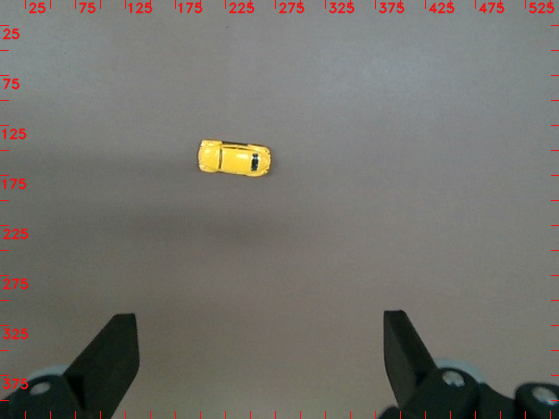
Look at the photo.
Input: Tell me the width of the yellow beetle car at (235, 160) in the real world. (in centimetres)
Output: 4.1
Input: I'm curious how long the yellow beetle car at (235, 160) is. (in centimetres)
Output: 10.1
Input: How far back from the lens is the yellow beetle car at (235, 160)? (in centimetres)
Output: 56.6
